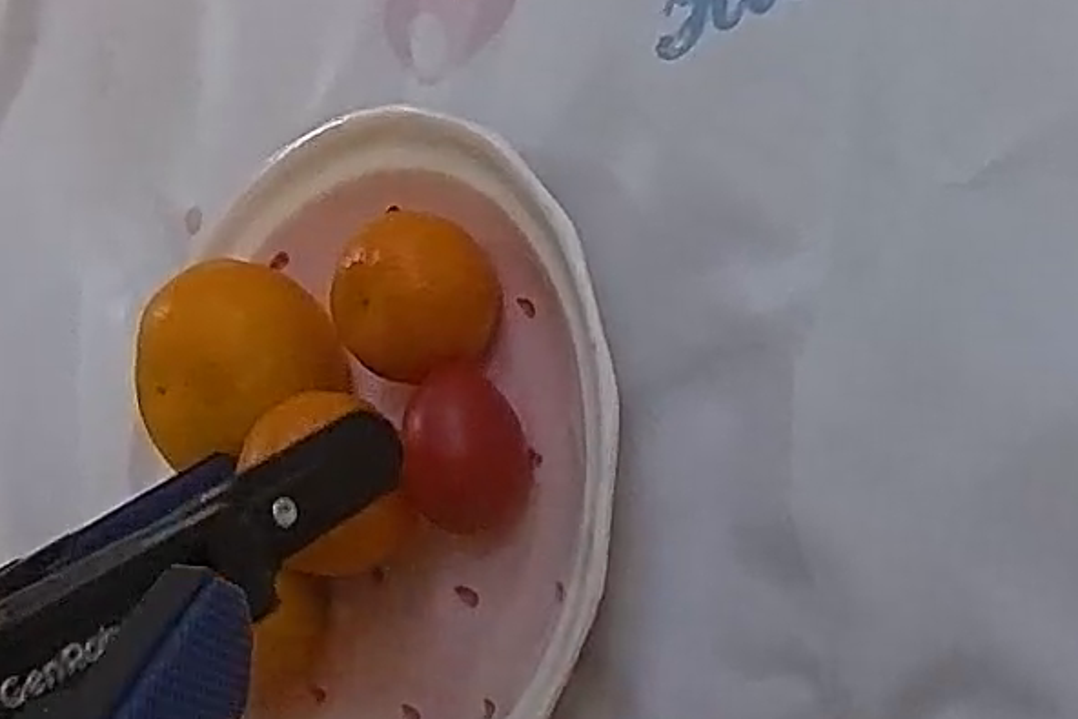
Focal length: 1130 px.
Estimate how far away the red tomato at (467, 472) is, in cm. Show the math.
Actual size: about 4.0 cm
Opposite edges: (467, 363), (467, 534)
Size in the image = 534 - 363 = 171 px
Depth = focal length * actual size / size in the image = 1130 * 4.0 / 171 = 26.4 cm
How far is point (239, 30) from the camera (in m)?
0.365
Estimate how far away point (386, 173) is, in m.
0.293
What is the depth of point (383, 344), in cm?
26.3
